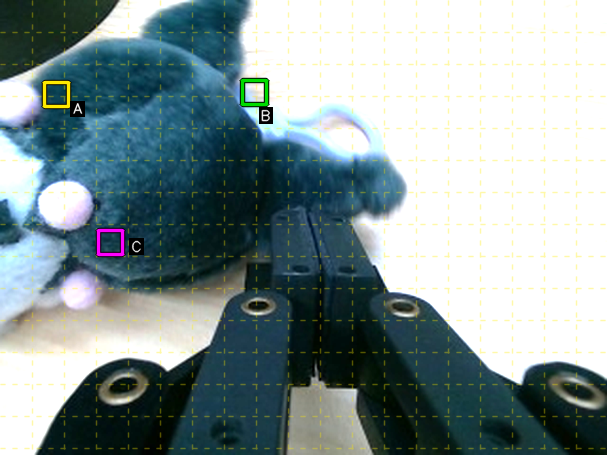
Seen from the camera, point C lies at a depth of 9.0 centimetres.
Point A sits 8.7 centimetres from the camera.
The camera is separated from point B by 15.9 centimetres.
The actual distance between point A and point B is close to 8.4 centimetres.
